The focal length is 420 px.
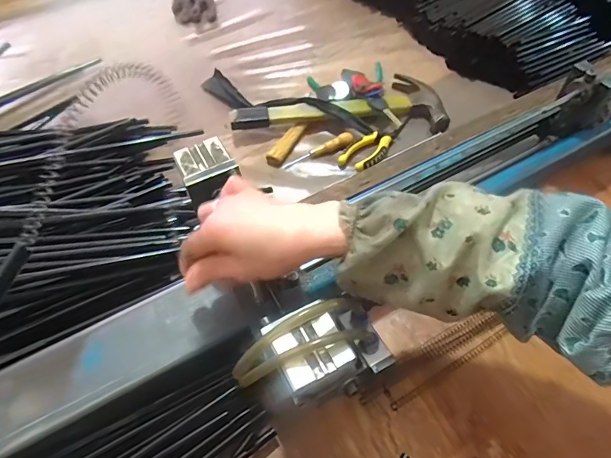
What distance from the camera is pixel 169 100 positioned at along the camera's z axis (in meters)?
0.742

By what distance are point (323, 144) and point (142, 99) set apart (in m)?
0.333

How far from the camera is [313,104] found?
26.88 inches

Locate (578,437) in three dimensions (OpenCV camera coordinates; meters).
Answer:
(0.276, 0.211, 0.428)

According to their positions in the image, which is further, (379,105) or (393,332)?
(379,105)

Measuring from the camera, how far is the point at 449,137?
0.643 metres

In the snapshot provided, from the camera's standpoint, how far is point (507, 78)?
2.449 ft

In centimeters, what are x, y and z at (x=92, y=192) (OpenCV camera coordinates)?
(-27.6, -4.8, 54.9)

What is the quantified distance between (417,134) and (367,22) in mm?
317

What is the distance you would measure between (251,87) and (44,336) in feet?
1.698

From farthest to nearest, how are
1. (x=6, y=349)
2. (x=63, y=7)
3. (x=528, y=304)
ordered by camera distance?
(x=63, y=7), (x=6, y=349), (x=528, y=304)

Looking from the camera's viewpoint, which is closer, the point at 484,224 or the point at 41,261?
the point at 484,224

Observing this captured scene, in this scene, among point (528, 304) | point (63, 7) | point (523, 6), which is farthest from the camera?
point (63, 7)

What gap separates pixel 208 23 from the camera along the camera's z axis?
2.947 ft

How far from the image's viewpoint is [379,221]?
295 millimetres

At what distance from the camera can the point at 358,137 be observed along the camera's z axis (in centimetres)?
66.0

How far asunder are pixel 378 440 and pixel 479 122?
489 millimetres

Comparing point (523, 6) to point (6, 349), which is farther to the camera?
point (523, 6)

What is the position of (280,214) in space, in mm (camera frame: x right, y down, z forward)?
(-20, -12, 335)

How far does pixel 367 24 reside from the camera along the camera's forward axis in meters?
0.854

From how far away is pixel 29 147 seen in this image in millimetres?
612

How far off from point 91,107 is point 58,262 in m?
0.368

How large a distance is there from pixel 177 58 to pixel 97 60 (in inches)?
6.42
